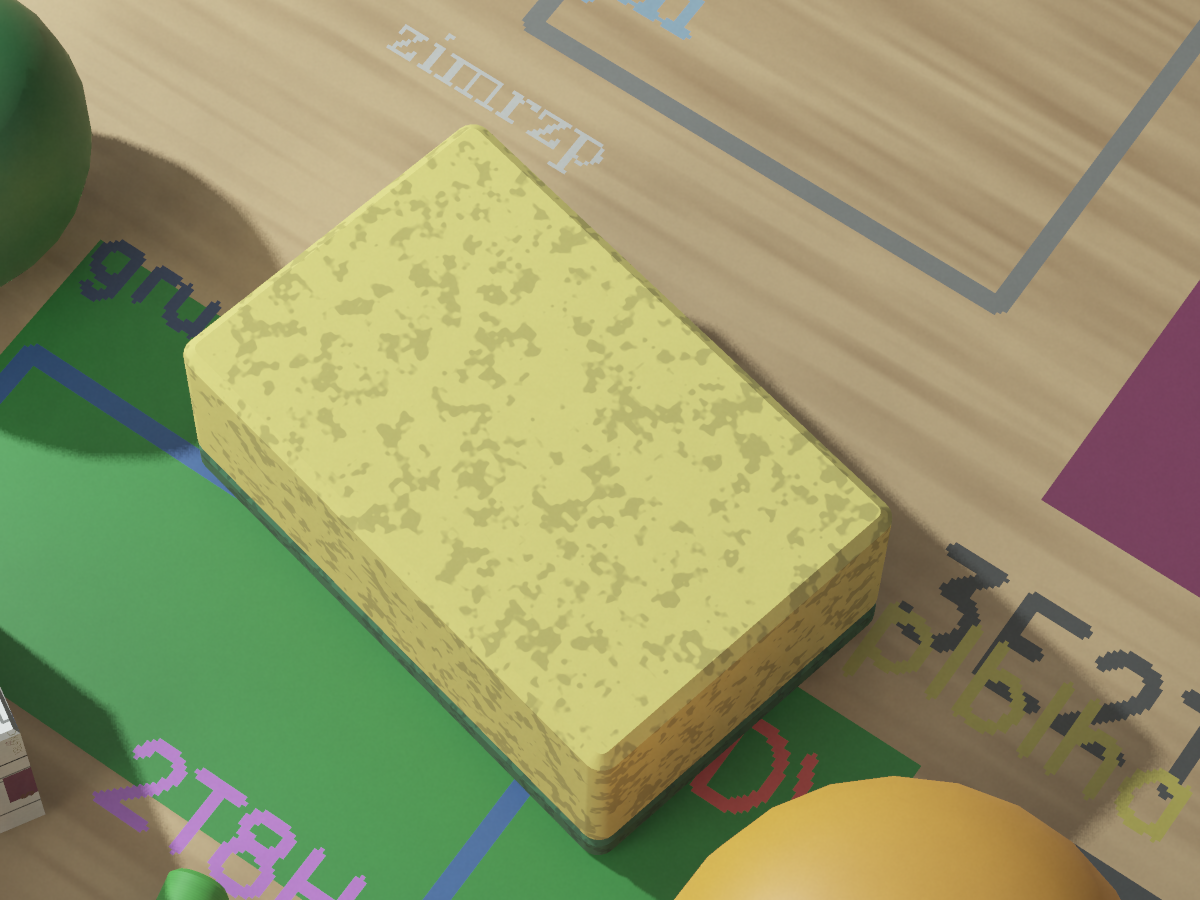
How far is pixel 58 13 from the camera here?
0.716m

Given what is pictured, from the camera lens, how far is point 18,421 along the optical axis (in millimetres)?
679

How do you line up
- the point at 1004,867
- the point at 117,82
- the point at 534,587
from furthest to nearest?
the point at 117,82, the point at 534,587, the point at 1004,867

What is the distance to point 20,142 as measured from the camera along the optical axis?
2.135 feet

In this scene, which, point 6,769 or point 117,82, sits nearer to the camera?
point 6,769

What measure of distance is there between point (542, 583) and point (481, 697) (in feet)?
0.078

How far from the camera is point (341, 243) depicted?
2.131ft

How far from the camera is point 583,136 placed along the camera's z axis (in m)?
0.706

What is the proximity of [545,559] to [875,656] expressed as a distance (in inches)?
2.70

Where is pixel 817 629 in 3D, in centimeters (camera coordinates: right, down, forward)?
(3.5, 2.9, 64.2)

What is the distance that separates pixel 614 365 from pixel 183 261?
9.5cm

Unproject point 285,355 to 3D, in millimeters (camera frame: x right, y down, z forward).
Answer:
(-51, -15, 640)

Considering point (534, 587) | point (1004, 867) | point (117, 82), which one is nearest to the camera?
point (1004, 867)

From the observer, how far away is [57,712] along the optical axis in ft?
2.151

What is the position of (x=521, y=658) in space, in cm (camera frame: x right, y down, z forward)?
(-1.2, 3.3, 61.7)

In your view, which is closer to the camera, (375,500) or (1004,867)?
(1004,867)

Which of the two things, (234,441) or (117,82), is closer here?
(234,441)

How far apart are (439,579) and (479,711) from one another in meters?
0.028

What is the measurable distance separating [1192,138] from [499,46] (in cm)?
12.6

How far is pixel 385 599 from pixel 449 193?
0.069 metres

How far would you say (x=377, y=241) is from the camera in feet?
2.132

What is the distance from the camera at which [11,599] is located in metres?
0.665

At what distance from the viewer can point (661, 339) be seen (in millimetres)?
643
